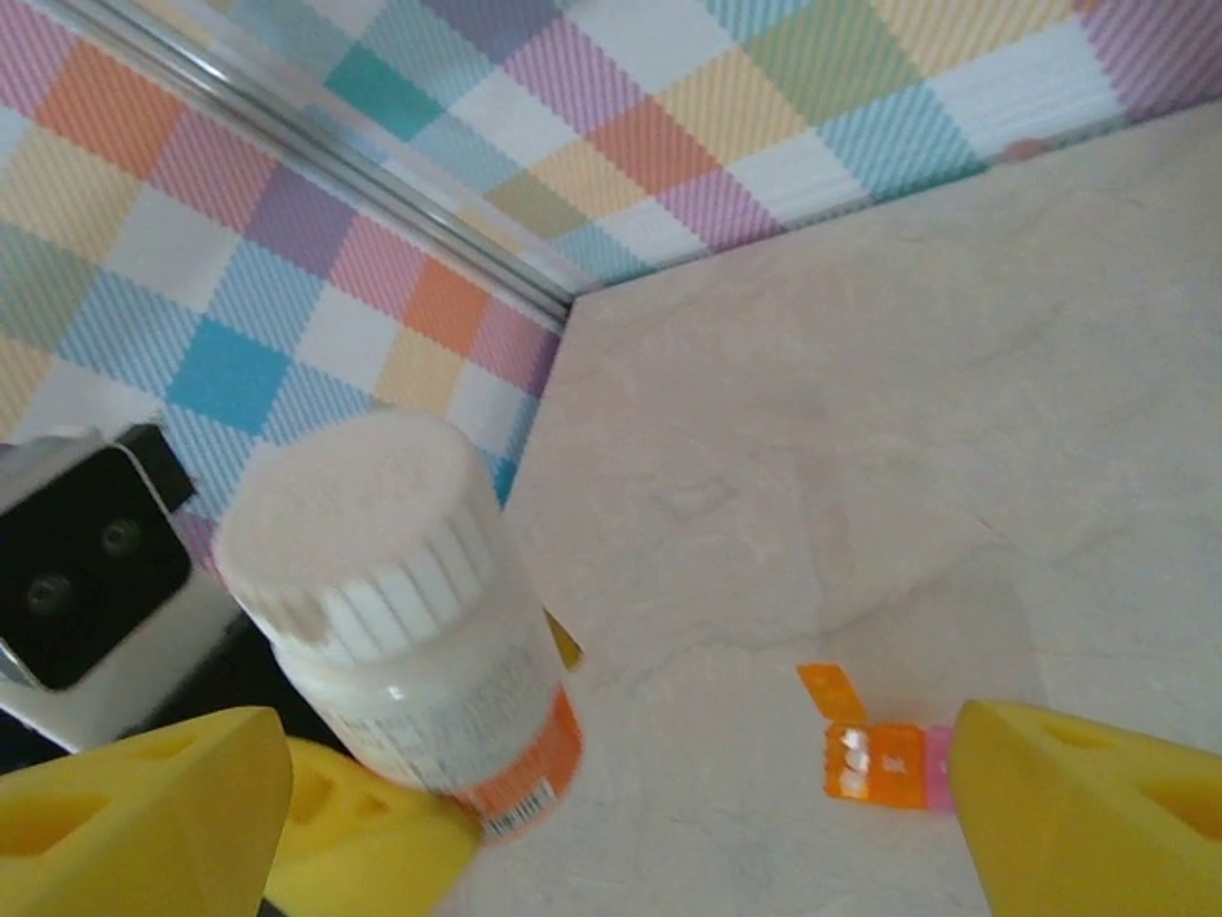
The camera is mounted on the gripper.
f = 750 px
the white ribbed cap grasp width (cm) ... 4
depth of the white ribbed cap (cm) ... 10
